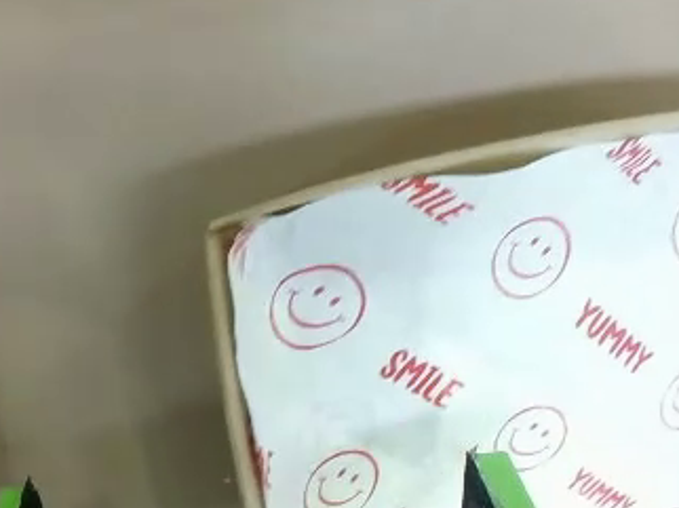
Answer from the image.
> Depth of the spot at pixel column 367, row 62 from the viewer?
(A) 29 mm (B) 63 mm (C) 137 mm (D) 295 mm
C
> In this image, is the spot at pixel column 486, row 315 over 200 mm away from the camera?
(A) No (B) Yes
A
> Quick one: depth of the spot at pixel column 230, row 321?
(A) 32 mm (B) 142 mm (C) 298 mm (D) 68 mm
B
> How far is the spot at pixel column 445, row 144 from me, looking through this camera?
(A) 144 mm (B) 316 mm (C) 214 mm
A
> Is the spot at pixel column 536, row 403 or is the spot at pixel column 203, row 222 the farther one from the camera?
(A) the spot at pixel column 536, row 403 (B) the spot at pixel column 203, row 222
A
